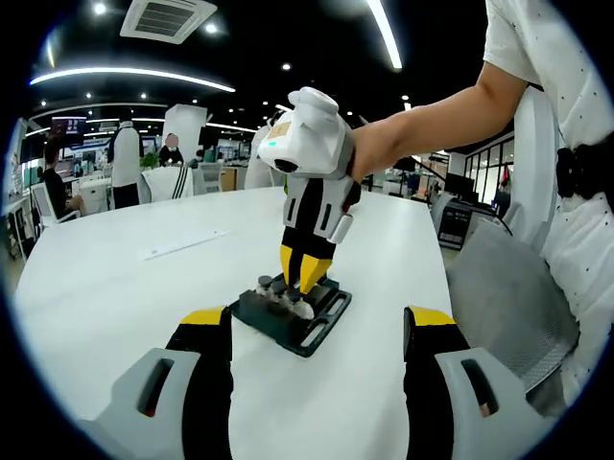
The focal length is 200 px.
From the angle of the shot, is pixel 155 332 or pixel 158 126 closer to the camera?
pixel 155 332

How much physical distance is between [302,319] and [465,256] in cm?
41.7

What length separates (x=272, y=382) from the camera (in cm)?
16.4

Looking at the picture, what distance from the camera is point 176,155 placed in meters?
2.698

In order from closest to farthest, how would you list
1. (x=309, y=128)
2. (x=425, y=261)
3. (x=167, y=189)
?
(x=309, y=128) → (x=425, y=261) → (x=167, y=189)

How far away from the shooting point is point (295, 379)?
17.2 centimetres

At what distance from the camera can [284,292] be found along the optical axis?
9.47 inches

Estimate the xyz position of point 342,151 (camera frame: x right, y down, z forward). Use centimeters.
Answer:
(2.7, -6.5, 17.4)

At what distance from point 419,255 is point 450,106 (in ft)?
1.610

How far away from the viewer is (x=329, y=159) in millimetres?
169

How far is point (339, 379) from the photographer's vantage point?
17.7 centimetres

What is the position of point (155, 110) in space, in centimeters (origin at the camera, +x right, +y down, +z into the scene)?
(-384.5, -278.7, 325.1)

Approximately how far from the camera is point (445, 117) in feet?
0.546

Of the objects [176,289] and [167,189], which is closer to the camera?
[176,289]

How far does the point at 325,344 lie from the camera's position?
230mm

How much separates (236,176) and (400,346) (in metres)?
4.071

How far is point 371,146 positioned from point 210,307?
30.9 centimetres

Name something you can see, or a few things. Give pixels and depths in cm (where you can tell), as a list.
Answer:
- grey chair (508,288)
- vise (305,327): 23.9 cm
